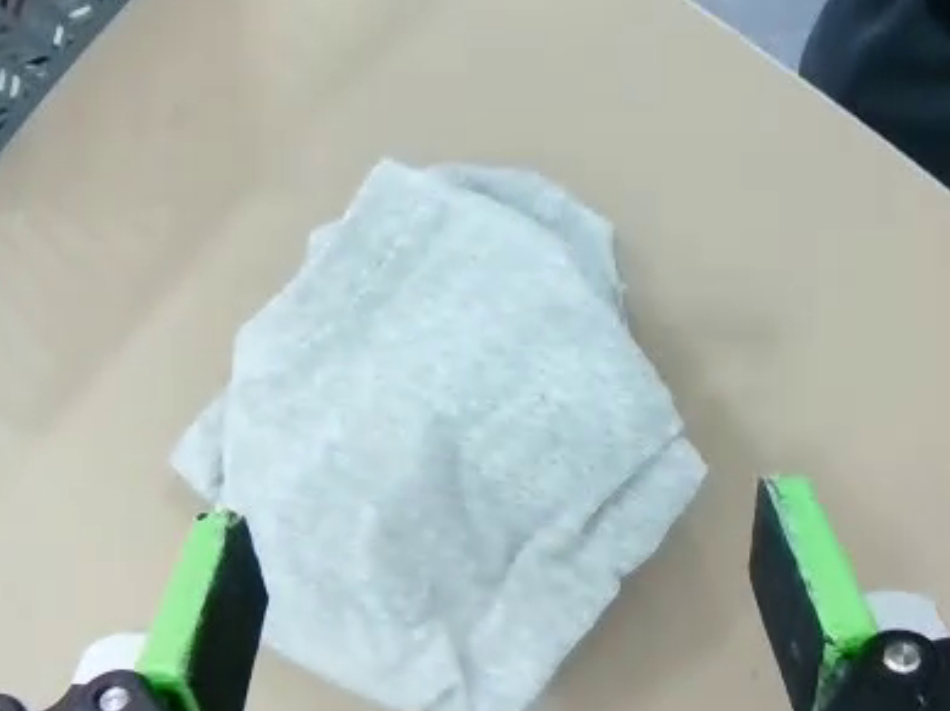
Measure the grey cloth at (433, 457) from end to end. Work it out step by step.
Real size ≈ 20.7 cm
Endpoints: (285, 653), (609, 227)
Size in the image = √((609 − 285)² + (653 − 227)²) = 535 px
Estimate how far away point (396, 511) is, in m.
0.299
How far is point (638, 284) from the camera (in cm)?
35.7
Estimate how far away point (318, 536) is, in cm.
30.2
